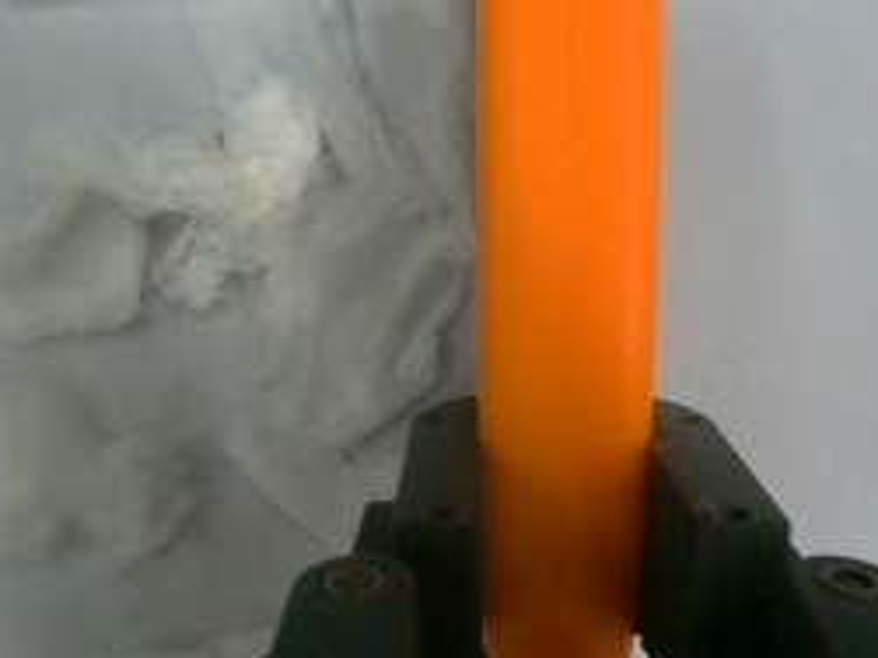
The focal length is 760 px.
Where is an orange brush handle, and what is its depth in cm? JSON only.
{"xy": [568, 50], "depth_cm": 8.3}
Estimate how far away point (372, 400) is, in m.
0.16
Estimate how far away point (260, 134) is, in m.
0.15
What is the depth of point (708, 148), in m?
0.16
